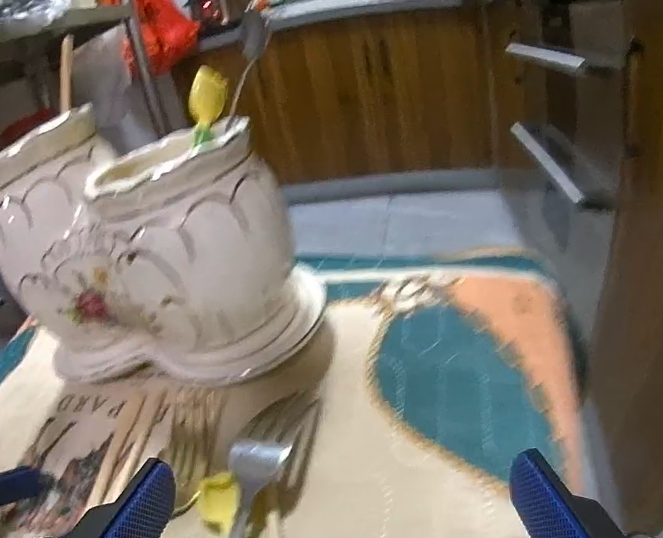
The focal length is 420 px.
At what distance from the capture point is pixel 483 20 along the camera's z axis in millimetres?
1220

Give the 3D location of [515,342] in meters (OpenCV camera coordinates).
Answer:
(0.091, 0.034, 0.192)

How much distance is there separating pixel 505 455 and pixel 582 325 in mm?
646

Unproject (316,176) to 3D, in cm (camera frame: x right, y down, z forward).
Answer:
(-6.2, -37.6, 167.3)

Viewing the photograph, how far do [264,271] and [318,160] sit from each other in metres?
1.522

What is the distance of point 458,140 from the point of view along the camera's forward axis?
1.495 meters

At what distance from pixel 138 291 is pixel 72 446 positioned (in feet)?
0.366

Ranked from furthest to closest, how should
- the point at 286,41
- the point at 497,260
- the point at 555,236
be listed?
1. the point at 286,41
2. the point at 555,236
3. the point at 497,260

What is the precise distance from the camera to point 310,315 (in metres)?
0.206

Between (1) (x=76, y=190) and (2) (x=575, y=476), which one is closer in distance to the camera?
(2) (x=575, y=476)

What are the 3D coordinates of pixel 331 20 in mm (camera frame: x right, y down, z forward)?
(-6, -901, 1325)

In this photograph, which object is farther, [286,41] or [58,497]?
[286,41]

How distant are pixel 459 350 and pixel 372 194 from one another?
60.03 inches

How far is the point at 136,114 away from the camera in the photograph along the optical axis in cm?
131.1

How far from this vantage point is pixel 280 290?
0.632ft

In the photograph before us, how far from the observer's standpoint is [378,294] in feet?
0.813

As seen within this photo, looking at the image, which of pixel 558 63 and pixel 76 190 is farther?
pixel 558 63

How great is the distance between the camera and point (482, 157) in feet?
4.951

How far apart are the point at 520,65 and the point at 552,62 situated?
43.8cm

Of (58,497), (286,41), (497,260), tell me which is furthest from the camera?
(286,41)

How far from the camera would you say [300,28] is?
1357mm

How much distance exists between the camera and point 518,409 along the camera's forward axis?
0.158 meters

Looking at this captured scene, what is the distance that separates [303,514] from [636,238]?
1.689 ft
